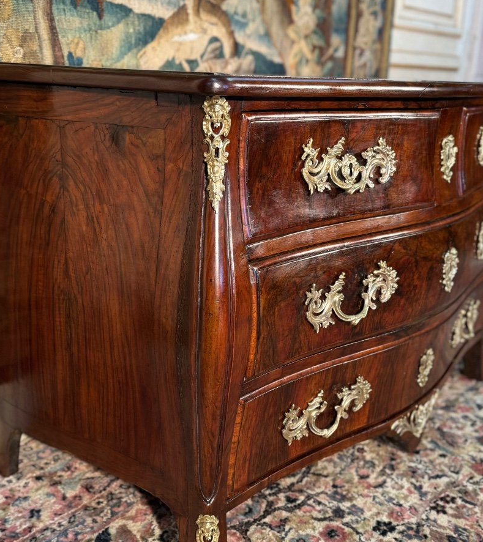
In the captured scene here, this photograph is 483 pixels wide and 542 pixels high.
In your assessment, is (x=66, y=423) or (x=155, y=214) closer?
(x=155, y=214)

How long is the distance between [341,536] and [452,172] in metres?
0.88

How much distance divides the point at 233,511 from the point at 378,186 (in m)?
0.79

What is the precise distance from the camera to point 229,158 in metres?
1.02

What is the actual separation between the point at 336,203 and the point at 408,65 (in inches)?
79.5

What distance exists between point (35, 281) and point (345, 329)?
0.65 meters

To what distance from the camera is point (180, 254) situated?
1059 mm

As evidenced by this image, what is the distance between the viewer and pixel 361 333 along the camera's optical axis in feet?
4.49

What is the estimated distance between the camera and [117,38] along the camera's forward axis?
169 cm

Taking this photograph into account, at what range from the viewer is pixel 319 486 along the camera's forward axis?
5.21 feet

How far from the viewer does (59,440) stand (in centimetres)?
140

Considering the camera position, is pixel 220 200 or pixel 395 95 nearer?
pixel 220 200

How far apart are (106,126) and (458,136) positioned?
879mm

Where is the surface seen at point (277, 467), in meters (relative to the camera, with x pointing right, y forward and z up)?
(0.07, 1.30, -0.39)

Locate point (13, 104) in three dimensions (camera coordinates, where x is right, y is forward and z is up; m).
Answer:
(-0.46, 1.27, 0.33)

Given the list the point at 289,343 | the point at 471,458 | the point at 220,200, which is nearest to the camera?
the point at 220,200

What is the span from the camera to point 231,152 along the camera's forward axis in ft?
3.35

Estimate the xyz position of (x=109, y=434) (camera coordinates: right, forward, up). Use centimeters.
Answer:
(-27, 129, -33)

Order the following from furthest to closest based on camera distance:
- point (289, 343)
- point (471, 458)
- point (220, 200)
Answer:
point (471, 458)
point (289, 343)
point (220, 200)

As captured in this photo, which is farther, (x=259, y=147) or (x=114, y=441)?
(x=114, y=441)

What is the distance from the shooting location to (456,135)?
5.05 ft

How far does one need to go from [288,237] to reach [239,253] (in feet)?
0.45

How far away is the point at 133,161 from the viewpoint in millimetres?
1099
